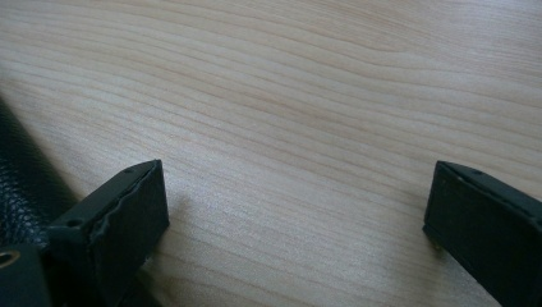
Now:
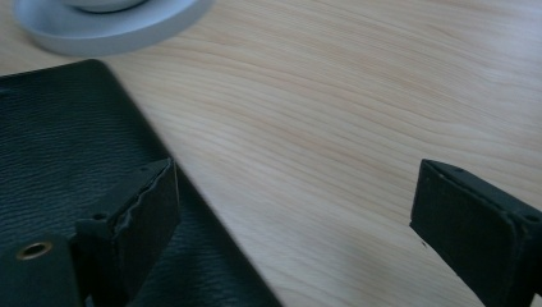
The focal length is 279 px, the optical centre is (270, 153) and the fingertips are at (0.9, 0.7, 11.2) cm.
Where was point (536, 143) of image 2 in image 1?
[496, 69]
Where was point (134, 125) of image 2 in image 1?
out of view
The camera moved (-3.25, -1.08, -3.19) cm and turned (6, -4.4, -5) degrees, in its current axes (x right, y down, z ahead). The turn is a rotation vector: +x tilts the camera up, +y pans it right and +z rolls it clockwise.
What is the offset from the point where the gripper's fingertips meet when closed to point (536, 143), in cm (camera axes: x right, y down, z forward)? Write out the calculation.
Match in image 1: (496, 69)
Lens distortion: small
Without the rotation = (496, 69) rotated by (-6, 4.4, 5) degrees = (534, 117)
Shift in y = 117 - 143 = -26 px
Pixels from centre = 117 - 153 = -36 px
Depth = (focal length · move down - pixels from centre · move ahead) / shift = (279 · (-1.08) - (-36) · (-3.19)) / (-26) = (-301.32 - 114.84) / (-26) = -416.16 / (-26) = 16.0 cm
Right of the camera ≈ 15.4 cm
Down from the camera ≈ -0.5 cm
Offset = (right, down, depth) - fingertips = (15.4, -0.5, 16.0) - (0.9, 0.7, 11.2) = (14.5, -1.2, 4.8) cm
Between the fingers? no
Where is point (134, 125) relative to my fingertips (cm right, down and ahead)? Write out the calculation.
Match in image 1: out of view, so can't triangulate
Depth by eye ≈ 14.3 cm
Right of the camera = (x - centre x) · depth / focal length = (134 - 270) · 14.3 / 279 = -7.0 cm
Down from the camera = (y - centre y) · depth / focal length = (125 - 153) · 14.3 / 279 = -1.4 cm
Offset = (right, down, depth) - fingertips = (-7.0, -1.4, 14.3) - (0.9, 0.7, 11.2) = (-7.9, -2.1, 3.1) cm
Between the fingers? no
